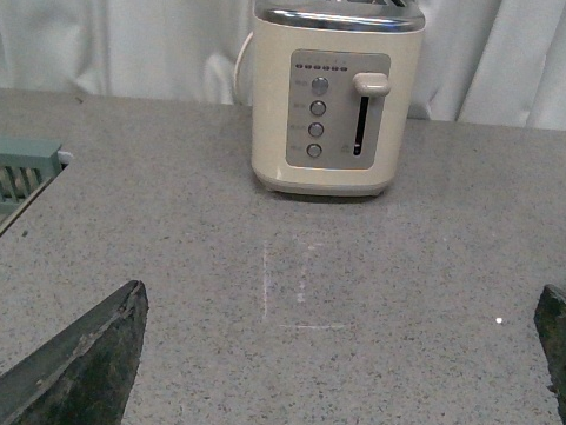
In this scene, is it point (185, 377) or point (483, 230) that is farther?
point (483, 230)

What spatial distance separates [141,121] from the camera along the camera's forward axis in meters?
0.651

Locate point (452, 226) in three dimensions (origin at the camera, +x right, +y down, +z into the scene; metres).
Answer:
(0.171, 0.014, 0.469)

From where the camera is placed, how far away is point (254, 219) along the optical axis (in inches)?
18.17

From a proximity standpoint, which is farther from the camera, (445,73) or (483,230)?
(445,73)

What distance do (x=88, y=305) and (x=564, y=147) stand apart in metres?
0.638

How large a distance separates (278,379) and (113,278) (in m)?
0.163

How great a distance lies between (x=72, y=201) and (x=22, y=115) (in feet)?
0.856

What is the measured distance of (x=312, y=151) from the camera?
1.462 ft

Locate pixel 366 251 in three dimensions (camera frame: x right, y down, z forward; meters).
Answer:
(0.076, 0.035, 0.427)

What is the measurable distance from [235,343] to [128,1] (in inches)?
20.39

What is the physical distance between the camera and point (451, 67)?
0.662 meters

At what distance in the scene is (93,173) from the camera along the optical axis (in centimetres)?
52.7

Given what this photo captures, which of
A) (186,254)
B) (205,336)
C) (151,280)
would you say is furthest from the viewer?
(186,254)

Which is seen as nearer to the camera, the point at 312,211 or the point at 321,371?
the point at 321,371

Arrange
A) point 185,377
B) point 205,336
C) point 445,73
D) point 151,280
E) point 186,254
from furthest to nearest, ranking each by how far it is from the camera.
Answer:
point 445,73 > point 186,254 > point 151,280 > point 205,336 > point 185,377

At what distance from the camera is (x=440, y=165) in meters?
0.584

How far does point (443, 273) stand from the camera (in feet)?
1.332

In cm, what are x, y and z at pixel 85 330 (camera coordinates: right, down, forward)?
(-3.4, 2.0, 8.1)

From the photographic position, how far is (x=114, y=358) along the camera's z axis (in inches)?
3.32

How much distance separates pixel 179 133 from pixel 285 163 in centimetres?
22.4

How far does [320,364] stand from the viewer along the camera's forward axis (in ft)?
1.044

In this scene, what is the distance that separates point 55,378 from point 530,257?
449 mm
